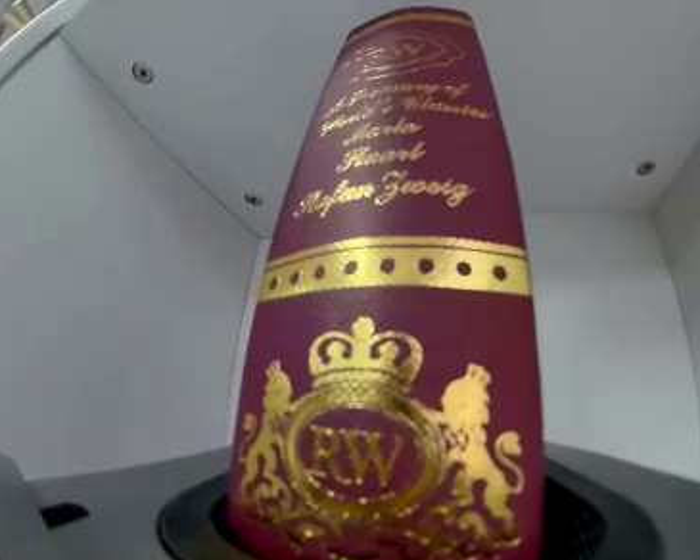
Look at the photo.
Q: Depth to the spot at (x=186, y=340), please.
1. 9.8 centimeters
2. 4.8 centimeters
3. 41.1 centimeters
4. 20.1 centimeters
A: 4.
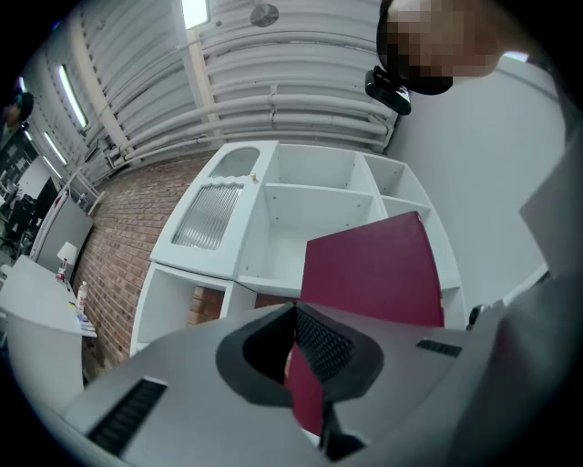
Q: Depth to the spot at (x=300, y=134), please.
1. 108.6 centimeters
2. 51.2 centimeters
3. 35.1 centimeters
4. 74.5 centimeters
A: 1.
